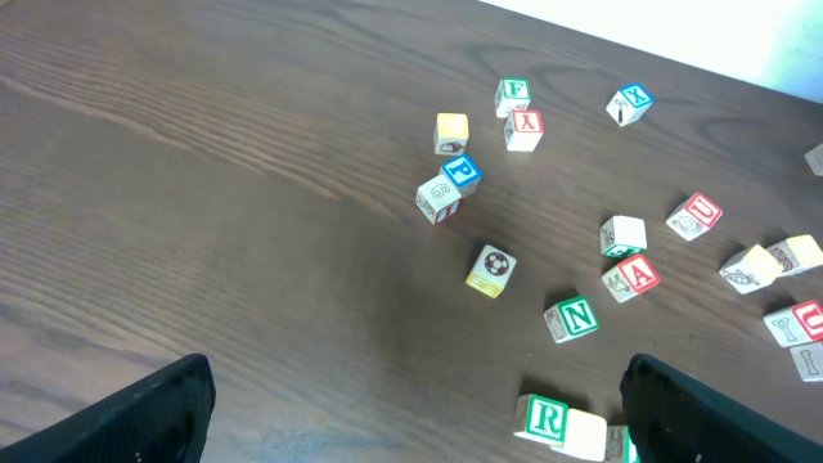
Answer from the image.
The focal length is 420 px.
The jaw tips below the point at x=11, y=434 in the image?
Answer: no
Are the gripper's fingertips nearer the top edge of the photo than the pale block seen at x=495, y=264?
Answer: no
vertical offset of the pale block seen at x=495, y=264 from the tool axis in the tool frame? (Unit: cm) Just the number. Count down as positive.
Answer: 11.0
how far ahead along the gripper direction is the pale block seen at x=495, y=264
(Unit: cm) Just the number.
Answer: 23.8
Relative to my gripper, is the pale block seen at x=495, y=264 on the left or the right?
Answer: right
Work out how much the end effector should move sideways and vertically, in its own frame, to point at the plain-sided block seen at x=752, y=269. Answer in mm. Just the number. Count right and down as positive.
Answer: [309, 125]
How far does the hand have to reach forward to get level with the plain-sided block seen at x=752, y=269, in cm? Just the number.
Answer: 25.4
